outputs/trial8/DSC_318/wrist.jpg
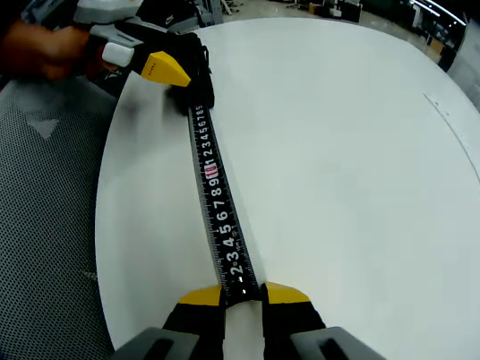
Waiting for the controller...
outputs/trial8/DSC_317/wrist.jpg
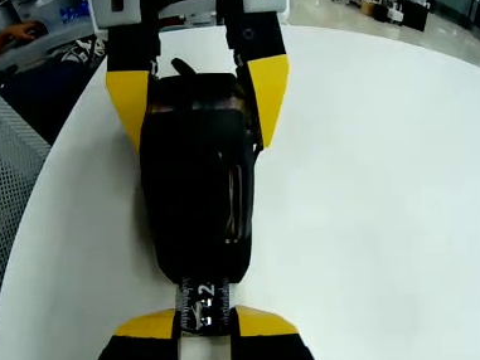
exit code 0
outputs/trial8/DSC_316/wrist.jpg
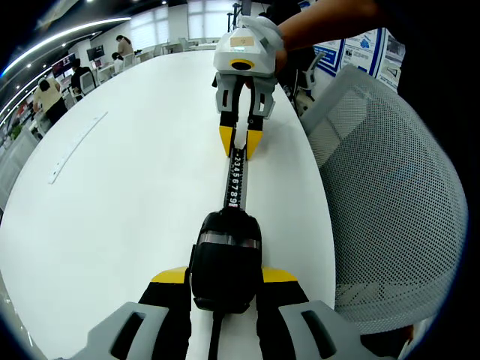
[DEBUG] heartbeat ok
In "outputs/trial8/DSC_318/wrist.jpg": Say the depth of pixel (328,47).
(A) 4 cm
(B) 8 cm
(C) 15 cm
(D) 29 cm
D
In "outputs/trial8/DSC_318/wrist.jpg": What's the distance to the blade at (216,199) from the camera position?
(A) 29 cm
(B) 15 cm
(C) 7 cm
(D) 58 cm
B
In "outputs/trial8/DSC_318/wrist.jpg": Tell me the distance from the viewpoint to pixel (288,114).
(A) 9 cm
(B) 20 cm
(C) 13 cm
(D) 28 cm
B
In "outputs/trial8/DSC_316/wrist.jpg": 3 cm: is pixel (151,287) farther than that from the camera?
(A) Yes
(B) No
A
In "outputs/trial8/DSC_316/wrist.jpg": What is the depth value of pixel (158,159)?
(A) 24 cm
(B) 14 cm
A
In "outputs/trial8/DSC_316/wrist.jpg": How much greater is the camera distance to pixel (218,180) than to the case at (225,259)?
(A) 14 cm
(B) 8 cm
A
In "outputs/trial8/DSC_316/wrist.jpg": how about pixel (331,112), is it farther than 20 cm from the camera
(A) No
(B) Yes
B
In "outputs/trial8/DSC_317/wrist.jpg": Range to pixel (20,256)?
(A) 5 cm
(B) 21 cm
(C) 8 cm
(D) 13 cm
D
